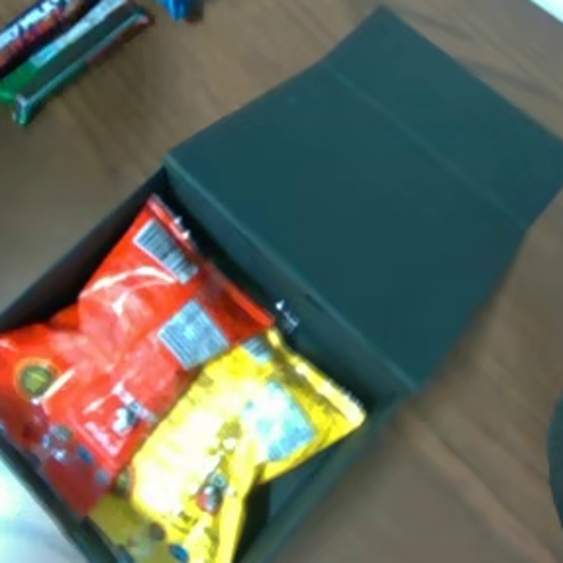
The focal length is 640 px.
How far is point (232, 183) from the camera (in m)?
0.395
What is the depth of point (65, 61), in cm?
48.5
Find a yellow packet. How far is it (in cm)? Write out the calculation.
Location: (263, 412)
Endpoints: (159, 524), (311, 365)
Size in the image = √((311 − 159)² + (524 − 365)²) = 220 px
True size ≈ 12.9 cm
Distance = focal length × true size ÷ size in the image = 640 × 12.9 ÷ 220 = 37.5 cm
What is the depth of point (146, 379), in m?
0.370
